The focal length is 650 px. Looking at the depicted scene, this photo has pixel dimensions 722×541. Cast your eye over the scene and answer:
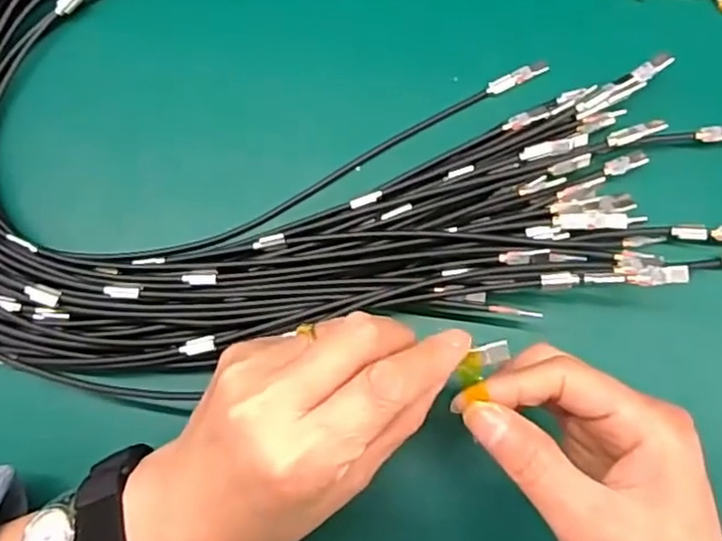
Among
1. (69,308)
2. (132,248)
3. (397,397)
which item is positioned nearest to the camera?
(397,397)

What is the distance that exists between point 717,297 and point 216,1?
1.083ft

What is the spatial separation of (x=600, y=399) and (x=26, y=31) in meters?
0.36

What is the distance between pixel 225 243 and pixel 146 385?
0.282 feet

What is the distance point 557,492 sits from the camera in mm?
230

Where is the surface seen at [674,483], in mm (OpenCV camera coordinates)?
(104, 70, 229)

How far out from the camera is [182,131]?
1.253 ft

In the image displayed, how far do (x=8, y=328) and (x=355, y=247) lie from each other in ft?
0.59

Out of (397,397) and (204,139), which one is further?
(204,139)

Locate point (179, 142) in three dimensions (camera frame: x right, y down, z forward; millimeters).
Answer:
(-110, -78, 381)

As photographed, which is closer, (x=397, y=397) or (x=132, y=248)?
(x=397, y=397)

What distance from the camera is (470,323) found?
0.35m

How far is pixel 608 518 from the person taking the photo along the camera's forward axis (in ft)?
0.74

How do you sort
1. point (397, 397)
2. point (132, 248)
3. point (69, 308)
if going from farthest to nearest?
point (132, 248) → point (69, 308) → point (397, 397)

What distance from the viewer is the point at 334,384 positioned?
218 millimetres

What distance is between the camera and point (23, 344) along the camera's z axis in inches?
12.82

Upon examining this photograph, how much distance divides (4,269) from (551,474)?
0.888 feet

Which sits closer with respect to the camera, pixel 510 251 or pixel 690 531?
pixel 690 531

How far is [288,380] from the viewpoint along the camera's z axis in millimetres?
217

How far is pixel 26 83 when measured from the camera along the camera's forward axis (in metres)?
0.37

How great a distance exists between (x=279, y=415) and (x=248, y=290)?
12.5 centimetres

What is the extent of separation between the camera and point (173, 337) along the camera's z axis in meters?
0.33

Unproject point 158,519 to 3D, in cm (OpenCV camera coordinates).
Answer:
(-7.7, 9.3, 25.0)
